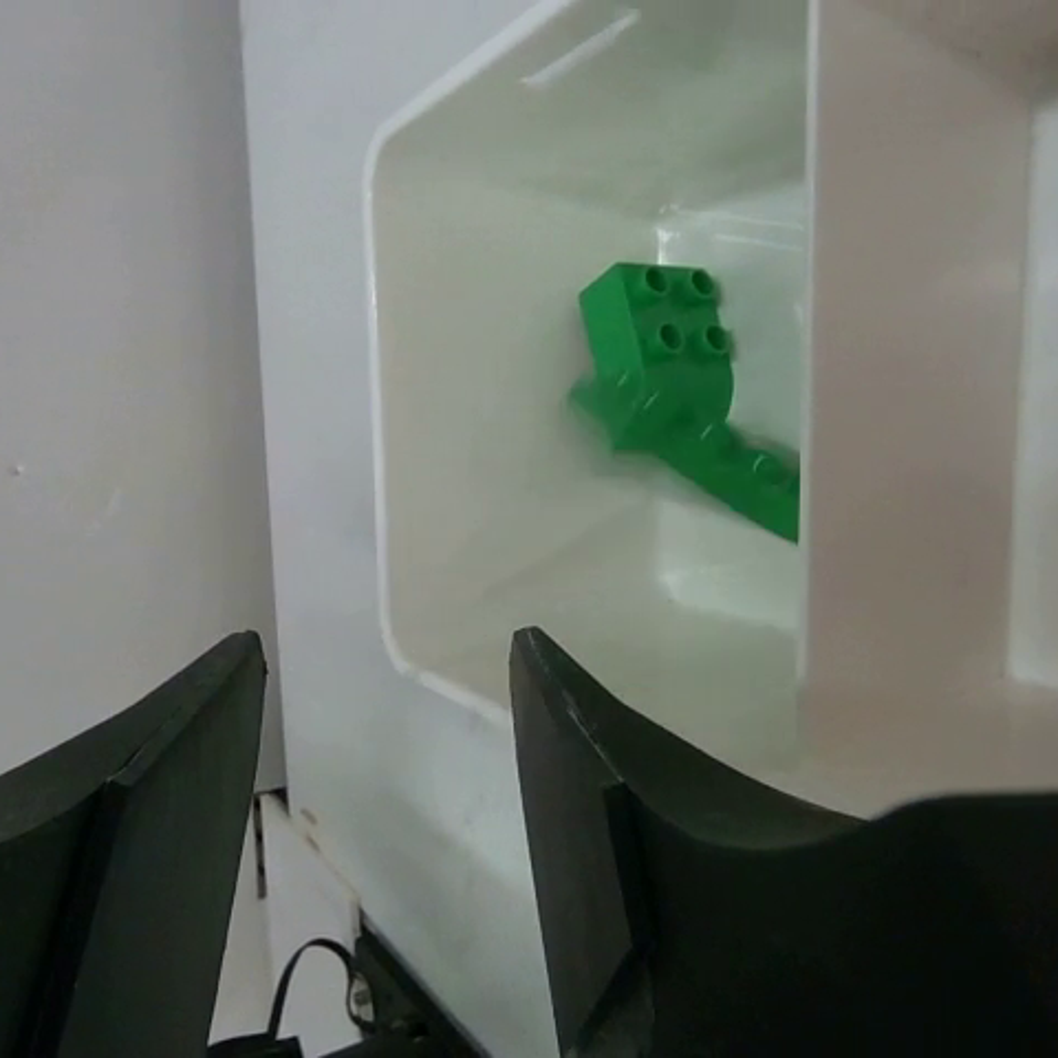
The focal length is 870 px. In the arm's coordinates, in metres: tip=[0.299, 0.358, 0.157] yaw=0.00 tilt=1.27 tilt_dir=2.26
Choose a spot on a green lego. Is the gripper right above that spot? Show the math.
Green lego: pixel (660, 391)
Going straight down, the gripper lands at: (879, 600)
Offset right in the picture ≈ -0.046 m
Offset up in the picture ≈ 0.053 m
Picture right, in the arm's axes = (cos(yaw), sin(yaw)) = (cos(0.00), sin(0.00)) = (1.000, 0.000)
Picture up, in the arm's axes = (-sin(yaw), cos(yaw)) = (0.000, 1.000)
Move = offset right · picture right + offset up · picture up = -0.046 · (1.000, 0.000) + 0.053 · (0.000, 1.000) = (-0.046, 0.053) m
New position = tip + move = (0.299, 0.358) + (-0.046, 0.053) = (0.253, 0.411) m
Distance to move = √((-0.046)² + 0.053²) = 0.070 m
Lined up (within 0.02 m)? 0.070 ≥ 0.02, so no
